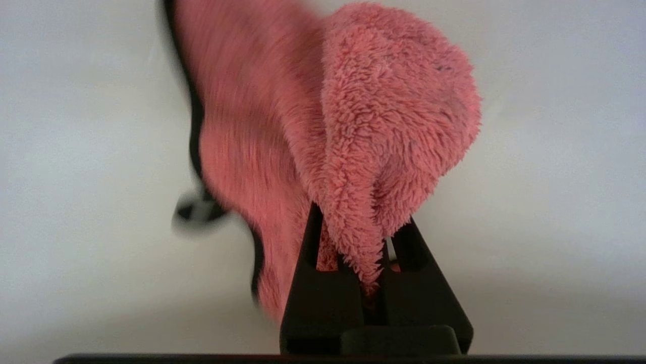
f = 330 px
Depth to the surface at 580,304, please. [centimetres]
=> 19.1 cm.
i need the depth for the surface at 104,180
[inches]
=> 8.4 in.
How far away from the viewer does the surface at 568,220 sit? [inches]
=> 7.5 in.
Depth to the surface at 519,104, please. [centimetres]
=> 19.8 cm.
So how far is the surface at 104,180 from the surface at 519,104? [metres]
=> 0.266 m.
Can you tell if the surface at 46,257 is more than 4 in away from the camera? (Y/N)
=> Y.
